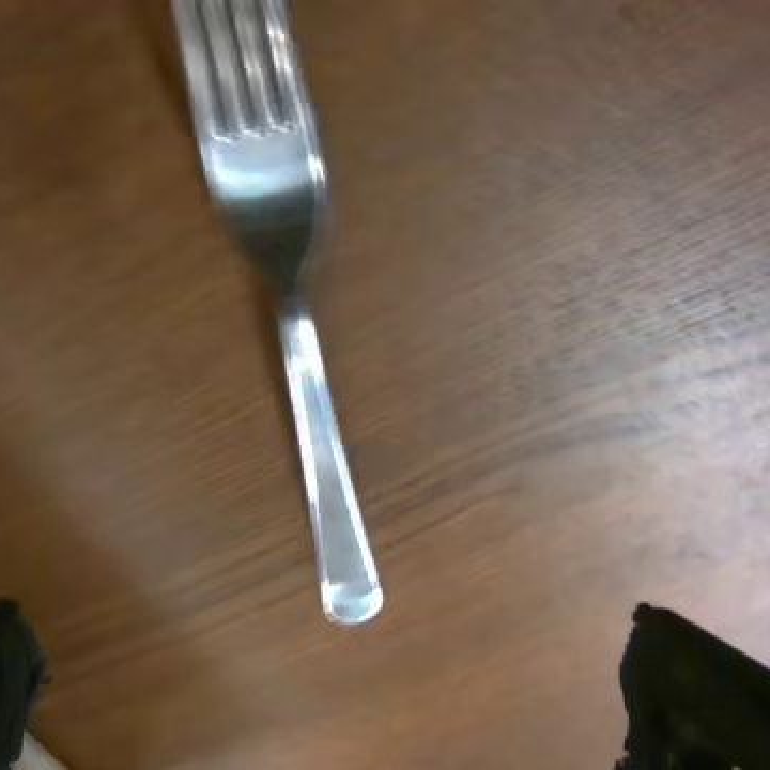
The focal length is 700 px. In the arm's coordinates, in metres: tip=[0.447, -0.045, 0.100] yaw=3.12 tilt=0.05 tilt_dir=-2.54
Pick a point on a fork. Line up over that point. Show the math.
Fork: pixel (249, 93)
Going straight down, the gripper lands at: (311, 361)
Error right in the image ≈ -0.014 m
Error up in the image ≈ 0.068 m
Image right, in the arm's axes = (cos(yaw), sin(yaw)) = (cos(3.12), sin(3.12)) = (-1.000, 0.022)
Image up, in the arm's axes = (-sin(yaw), cos(yaw)) = (-0.022, -1.000)
Move = error right × image right + error up × image up = -0.014 × (-1.000, 0.022) + 0.068 × (-0.022, -1.000) = (0.013, -0.068) m
New position = tip + move = (0.447, -0.045) + (0.013, -0.068) = (0.460, -0.113) m
Length of the move = √(0.013² + (-0.068)²) = 0.069 m
Lined up already (within 0.02 m)? 0.069 ≥ 0.02, so no
